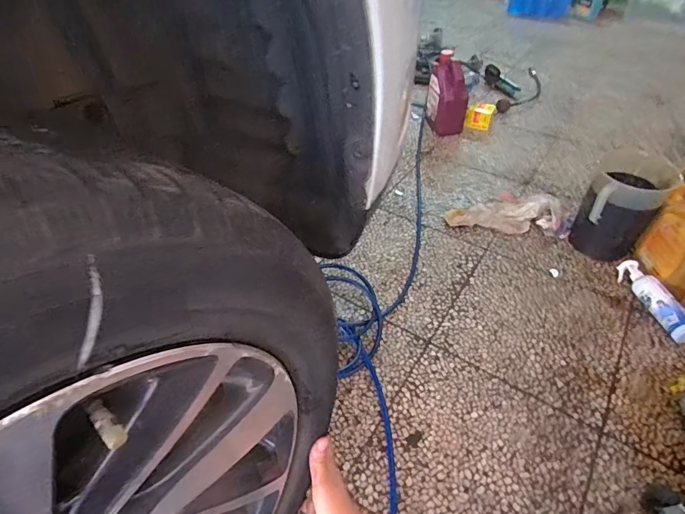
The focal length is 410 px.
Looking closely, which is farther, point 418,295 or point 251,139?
point 418,295

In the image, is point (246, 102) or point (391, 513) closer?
point (246, 102)

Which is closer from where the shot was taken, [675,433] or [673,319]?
[675,433]

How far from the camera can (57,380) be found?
19.6 centimetres

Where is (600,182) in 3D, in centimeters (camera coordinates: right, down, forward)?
(64.1, -18.5, 101.9)

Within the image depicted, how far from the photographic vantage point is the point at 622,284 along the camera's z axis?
110.7 centimetres

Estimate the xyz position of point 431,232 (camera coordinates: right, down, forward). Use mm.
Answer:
(273, -76, 1251)

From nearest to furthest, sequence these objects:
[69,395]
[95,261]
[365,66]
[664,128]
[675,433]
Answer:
1. [95,261]
2. [69,395]
3. [365,66]
4. [675,433]
5. [664,128]

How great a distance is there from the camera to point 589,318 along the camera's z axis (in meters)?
1.027

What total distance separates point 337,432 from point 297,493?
13.62 inches

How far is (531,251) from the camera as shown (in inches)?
46.60

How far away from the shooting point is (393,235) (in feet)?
4.094

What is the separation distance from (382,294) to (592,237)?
59.7 cm

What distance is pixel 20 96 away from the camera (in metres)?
0.452

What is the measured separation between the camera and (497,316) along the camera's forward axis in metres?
1.037

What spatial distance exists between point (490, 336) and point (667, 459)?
393 millimetres

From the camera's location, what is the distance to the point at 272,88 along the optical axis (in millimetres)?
445

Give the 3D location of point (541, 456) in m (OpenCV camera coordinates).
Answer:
(0.391, 0.393, 0.805)

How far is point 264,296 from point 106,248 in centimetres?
13.8

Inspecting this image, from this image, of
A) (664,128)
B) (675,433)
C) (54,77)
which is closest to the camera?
(54,77)

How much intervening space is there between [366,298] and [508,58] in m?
1.785

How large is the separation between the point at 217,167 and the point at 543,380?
0.824 m

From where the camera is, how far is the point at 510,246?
3.914 ft
